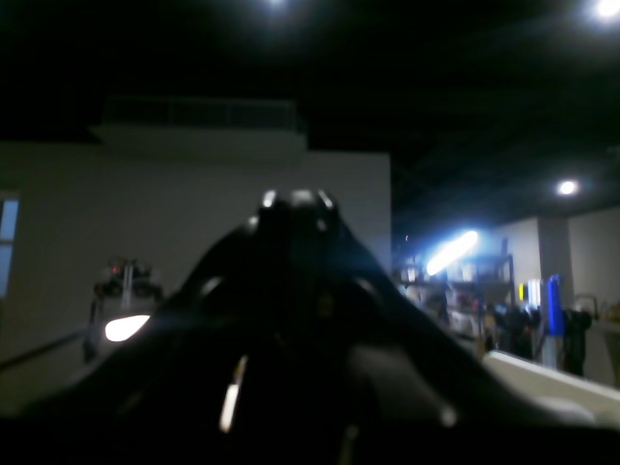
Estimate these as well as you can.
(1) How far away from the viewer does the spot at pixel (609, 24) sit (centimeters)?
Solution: 187.5 cm, roughly.
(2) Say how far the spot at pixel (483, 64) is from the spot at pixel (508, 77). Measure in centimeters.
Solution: Approximately 21.7 cm.
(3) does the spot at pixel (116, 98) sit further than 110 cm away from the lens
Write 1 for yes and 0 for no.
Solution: 1
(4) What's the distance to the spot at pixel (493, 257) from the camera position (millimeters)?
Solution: Around 3943 mm.
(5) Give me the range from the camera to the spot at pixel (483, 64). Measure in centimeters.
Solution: It's 213.6 cm away.
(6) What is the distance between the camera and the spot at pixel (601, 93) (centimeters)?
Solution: I'd say 232.9 cm.
